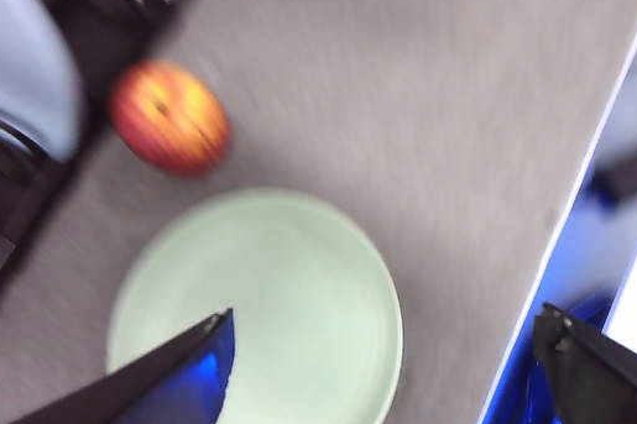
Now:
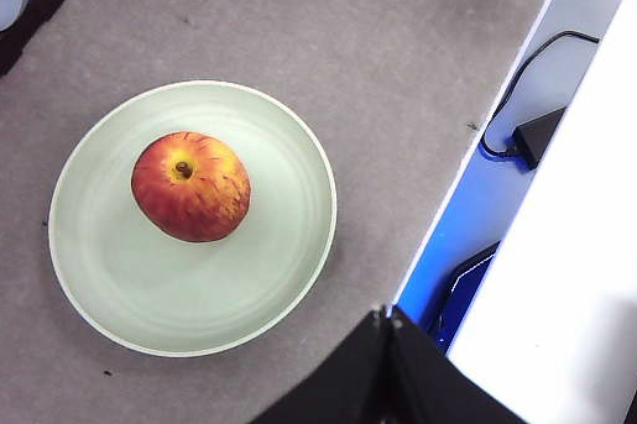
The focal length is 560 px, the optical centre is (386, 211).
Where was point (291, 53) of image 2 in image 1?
[346, 152]
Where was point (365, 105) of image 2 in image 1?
[428, 204]
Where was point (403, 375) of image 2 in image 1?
on the gripper
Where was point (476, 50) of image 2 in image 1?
[550, 130]
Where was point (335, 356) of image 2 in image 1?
on the gripper
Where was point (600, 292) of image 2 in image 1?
out of view
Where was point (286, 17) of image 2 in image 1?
[339, 114]
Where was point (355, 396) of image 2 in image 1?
on the gripper
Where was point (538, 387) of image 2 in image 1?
out of view
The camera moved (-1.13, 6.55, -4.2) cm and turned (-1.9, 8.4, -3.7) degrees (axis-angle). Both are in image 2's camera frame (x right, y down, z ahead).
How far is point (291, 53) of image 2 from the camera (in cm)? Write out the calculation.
Same point in image 1: (346, 152)
Lens distortion: small
Corrected for the turn = (346, 152) rotated by (1.9, -8.4, 3.7) degrees = (266, 126)
Disparity in y = 126 − 53 = 73 px
Pixels from centre = 126 − 211 = -85 px
Depth = (focal length × move down − pixels from centre × move ahead) / disparity = (560 × 6.55 − (-85) × (-4.2)) / 73 = (3668 − 357) / 73 = 3311 / 73 = 45.4 cm
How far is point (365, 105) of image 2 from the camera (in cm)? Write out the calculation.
Same point in image 1: (428, 204)
Lens distortion: small
Corrected for the turn = (428, 204) rotated by (1.9, -8.4, 3.7) degrees = (347, 185)
Disparity in y = 185 − 105 = 80 px
Pixels from centre = 185 − 211 = -26 px
Depth = (focal length × move down − pixels from centre × move ahead) / disparity = (560 × 6.55 − (-26) × (-4.2)) / 80 = (3668 − 109.2) / 80 = 3558.8 / 80 = 44.5 cm
